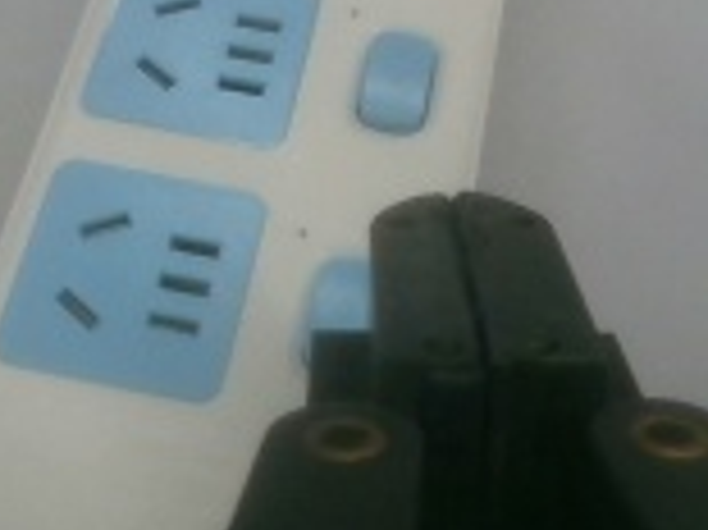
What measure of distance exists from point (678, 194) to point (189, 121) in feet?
0.317

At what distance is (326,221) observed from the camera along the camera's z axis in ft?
0.512

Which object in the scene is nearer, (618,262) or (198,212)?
(198,212)

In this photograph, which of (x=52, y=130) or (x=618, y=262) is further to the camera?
(x=618, y=262)

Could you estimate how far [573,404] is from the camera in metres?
0.082

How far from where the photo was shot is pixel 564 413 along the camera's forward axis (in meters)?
0.082

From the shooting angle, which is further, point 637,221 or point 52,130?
point 637,221

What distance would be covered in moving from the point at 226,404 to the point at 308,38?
0.210 feet

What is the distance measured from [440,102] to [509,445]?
94mm

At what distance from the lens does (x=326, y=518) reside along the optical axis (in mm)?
65

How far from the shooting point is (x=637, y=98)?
0.201 meters

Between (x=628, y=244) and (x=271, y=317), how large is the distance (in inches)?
3.02

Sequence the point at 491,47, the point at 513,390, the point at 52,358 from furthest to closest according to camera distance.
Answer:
the point at 491,47 > the point at 52,358 > the point at 513,390

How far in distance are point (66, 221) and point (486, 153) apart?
8.3 cm

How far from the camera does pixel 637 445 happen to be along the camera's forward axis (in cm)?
7.2

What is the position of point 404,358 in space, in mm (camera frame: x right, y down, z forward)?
(4, 8, 83)

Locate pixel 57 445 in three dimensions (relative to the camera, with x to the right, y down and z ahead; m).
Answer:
(-0.042, 0.025, 0.141)

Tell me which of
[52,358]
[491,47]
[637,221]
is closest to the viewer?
[52,358]

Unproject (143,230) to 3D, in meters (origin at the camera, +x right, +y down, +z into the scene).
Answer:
(-0.032, -0.005, 0.154)

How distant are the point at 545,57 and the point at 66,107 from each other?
98 mm

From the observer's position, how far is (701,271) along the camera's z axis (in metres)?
0.188

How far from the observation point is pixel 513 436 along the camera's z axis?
0.268 feet

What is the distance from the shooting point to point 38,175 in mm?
157
